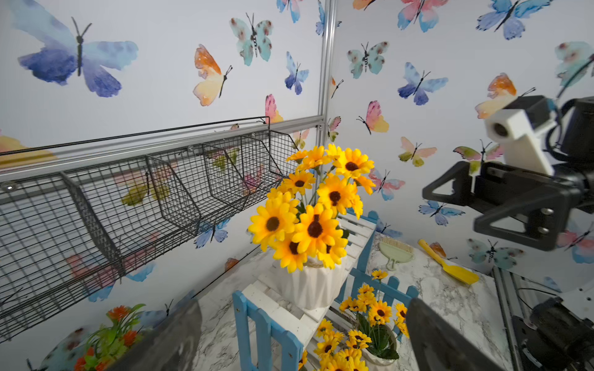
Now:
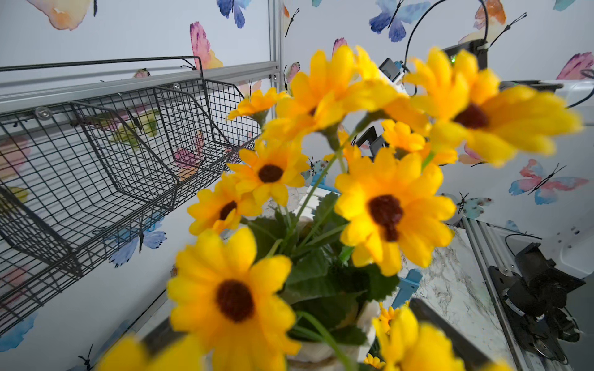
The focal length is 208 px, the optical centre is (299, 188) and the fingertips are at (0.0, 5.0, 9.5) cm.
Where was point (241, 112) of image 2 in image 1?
[291, 158]
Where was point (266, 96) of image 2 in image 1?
[302, 153]
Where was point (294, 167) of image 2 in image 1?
[307, 183]
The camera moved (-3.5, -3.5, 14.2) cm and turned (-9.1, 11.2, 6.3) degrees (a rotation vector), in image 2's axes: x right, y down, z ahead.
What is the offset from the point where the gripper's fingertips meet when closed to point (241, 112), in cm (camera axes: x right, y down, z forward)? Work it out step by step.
In image 1: (291, 158)
Lens distortion: small, but non-square pixels can throw off triangulation
Estimated depth ≈ 11.7 cm
Right of the camera ≈ -3.3 cm
Down from the camera ≈ -4.0 cm
From the fingertips = (right, down, depth) - fingertips = (-3.3, -4.0, 11.7) - (0.0, 5.0, 9.5) = (-3.3, -9.0, 2.2) cm
Between the fingers? no
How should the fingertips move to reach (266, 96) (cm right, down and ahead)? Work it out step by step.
In image 1: (302, 153)
Lens distortion: small
Without the rotation = (302, 153) rotated by (9.1, -11.2, -6.3) degrees = (254, 119)
Shift in y = 119 - 96 = 23 px
Pixels from centre = 119 - 188 = -69 px
Depth = (focal length · move down - pixels from centre · move ahead) / shift = (208 · (-3.5) - (-69) · 14.2) / 23 = (-728 - (-979.8)) / 23 = 251.8 / 23 = 10.9 cm
Right of the camera ≈ -1.8 cm
Down from the camera ≈ -4.6 cm
From the fingertips = (right, down, depth) - fingertips = (-1.8, -4.6, 10.9) - (0.0, 5.0, 9.5) = (-1.8, -9.6, 1.4) cm
Between the fingers? no
